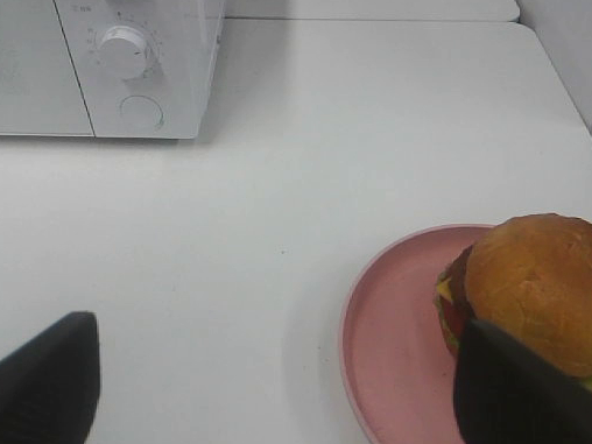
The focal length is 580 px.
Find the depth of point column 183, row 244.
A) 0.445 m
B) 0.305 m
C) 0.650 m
A
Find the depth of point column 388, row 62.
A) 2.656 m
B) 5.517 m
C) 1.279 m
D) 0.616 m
D
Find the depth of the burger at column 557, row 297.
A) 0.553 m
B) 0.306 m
B
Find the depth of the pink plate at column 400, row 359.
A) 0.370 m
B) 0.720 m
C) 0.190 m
A
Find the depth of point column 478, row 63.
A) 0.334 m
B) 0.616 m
B
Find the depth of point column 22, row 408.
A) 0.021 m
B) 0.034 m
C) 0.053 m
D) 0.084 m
D
